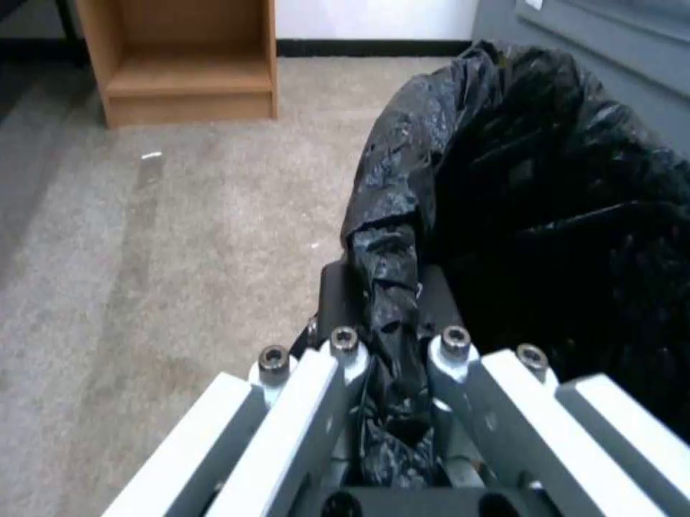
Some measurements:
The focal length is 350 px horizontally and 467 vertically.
Seen from the camera, which is farther off, the wooden nightstand at pixel <187, 65> or the crinkled black bag at pixel <391, 236>? Use a full sentence. For the wooden nightstand at pixel <187, 65> versus the crinkled black bag at pixel <391, 236>, the deeper object is the wooden nightstand.
i need the depth for the dark baseboard at pixel <374, 47>
Use a full sentence. The camera is separated from the dark baseboard at pixel <374, 47> by 1285 mm.
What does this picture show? It shows my gripper at the edge of a bin-like opening lined with a black plastic bag, above a carpeted floor with a wooden cabinet in the background.
Distance of the dark baseboard at pixel <374, 47> relative to the wooden nightstand at pixel <187, 65>? Use a full sentence. The distance of the wooden nightstand at pixel <187, 65> from the dark baseboard at pixel <374, 47> is about 677 mm.
What's the camera's distance to the spot at <320, 243>? Use a full sentence. The estimated depth of the spot at <320, 243> from the camera is 624 mm.
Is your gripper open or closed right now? My gripper is partly open, with black plastic between its fingers.
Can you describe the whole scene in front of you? My gripper reaches in from the bottom of the view, with the crinkled edge of a black plastic bag between its fingers. The bag opens up on the right, and a worn beige-grey carpet covers the floor to the left. In the background are a wooden shelf or cabinet, a white wall with a dark baseboard, and a grey surface in the upper right.
